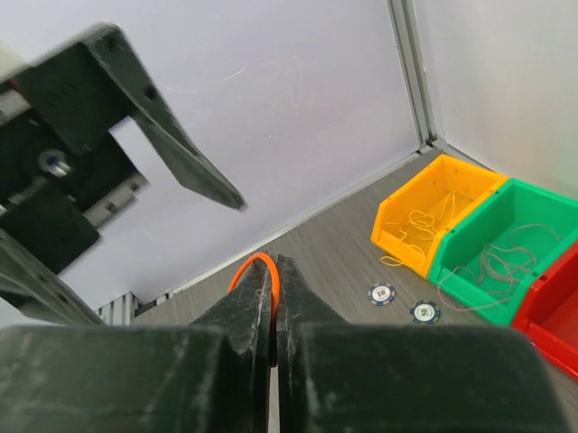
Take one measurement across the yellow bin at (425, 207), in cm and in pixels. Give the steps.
Real size ≈ 18.4 cm
Edge pixels: (391, 255), (467, 163)
Size in pixels = √((467 − 391)² + (255 − 163)²) = 119 px
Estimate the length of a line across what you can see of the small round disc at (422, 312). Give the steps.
Real size ≈ 3.8 cm
Edge pixels: (411, 312), (440, 312)
Size in pixels = 440 − 411 = 29 px
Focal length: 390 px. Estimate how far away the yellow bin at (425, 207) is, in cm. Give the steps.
Depth = focal length × real size ÷ size in pixels = 390 × 18.4 ÷ 119 = 60.3 cm
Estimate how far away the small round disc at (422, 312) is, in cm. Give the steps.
Depth = focal length × real size ÷ size in pixels = 390 × 3.8 ÷ 29 = 51.1 cm
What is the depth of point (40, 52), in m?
0.563
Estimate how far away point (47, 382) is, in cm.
3.1
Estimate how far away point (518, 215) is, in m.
0.557
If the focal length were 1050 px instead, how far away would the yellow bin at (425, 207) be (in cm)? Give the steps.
Depth = focal length × real size ÷ size in pixels = 1050 × 18.4 ÷ 119 = 162.4 cm
